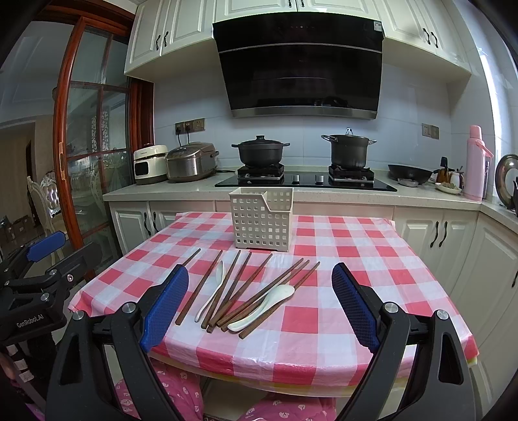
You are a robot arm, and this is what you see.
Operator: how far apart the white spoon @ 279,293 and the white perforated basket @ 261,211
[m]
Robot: It's about 0.205 meters.
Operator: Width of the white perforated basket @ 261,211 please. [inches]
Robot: Just about 5.6 inches.
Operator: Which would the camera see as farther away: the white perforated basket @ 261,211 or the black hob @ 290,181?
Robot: The black hob lies farther out.
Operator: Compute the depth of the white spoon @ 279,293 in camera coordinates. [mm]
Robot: Its depth is about 323 millimeters.
